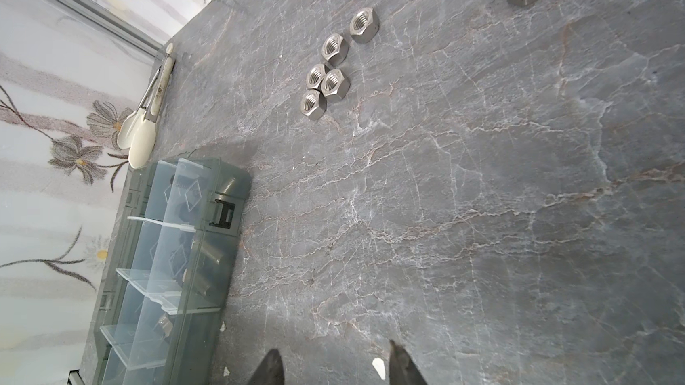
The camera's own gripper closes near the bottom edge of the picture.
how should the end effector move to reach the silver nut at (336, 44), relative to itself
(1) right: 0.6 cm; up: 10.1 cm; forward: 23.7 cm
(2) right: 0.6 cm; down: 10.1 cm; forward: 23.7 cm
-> 1
